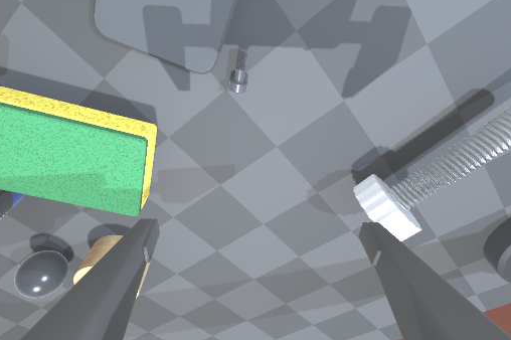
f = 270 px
Along the tool axis, the bolt at <239, 70> sits beyond the tool tip by 73 mm.
The horizontal offset in the image from the tool tip to the bolt at <454, 163> is 125 mm to the right.
The TCP reaches the sponge at <62, 150> after a tool-frame translation of 125 mm to the left, 9 mm up and 58 mm forward.
In the comparison of pixel <170, 129> and the ball at <41, 274>, the gripper's nearest is pixel <170, 129>.
Relative to the gripper's fingertips, pixel <462, 60> is positioned 129 mm to the right, 61 mm up and 79 mm forward.
From the end effector fingertips to pixel <409, 198> it is 120 mm.
Aligning the claw with the bolt at <239, 70> in the tool frame takes 10 mm to the left and 56 mm up.
